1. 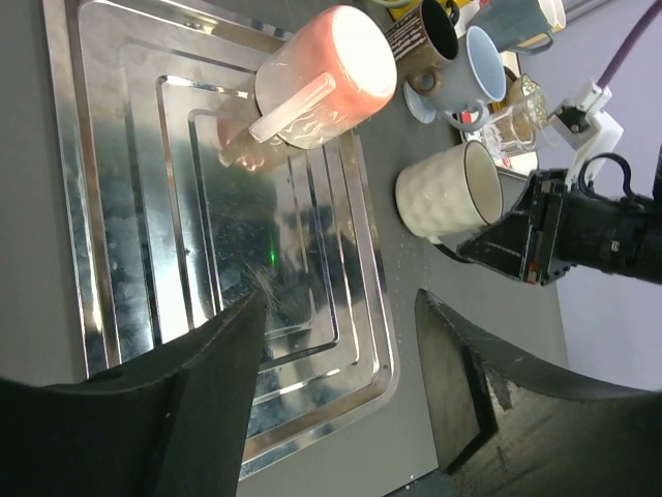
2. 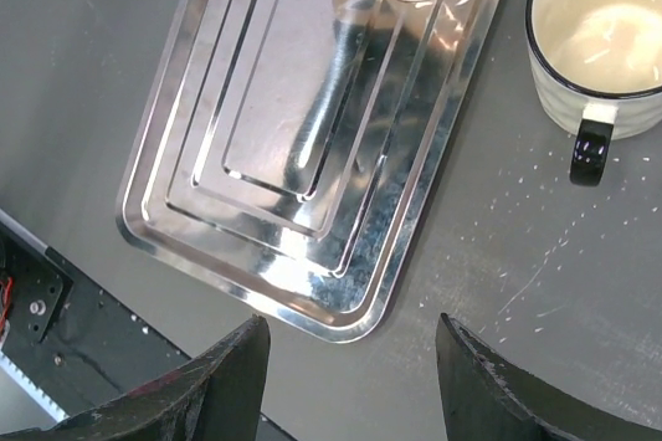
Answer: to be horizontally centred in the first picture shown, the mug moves left.
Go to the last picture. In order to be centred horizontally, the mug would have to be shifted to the left.
